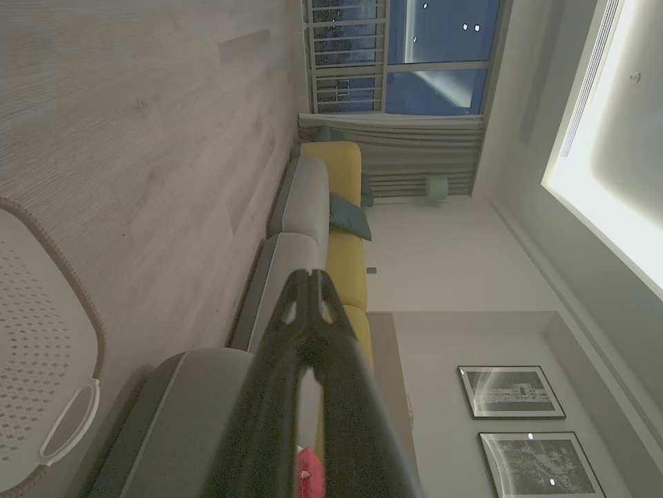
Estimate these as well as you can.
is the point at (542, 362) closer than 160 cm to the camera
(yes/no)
No

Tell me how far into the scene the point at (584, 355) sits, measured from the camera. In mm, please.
Close to 2694 mm.

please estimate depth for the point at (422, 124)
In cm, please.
Roughly 403.9 cm from the viewpoint.

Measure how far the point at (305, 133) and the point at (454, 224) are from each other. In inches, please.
About 82.4 in.

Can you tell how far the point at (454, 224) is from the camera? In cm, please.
That's 412.0 cm.

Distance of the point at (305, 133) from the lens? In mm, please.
The point at (305, 133) sits about 3967 mm away.

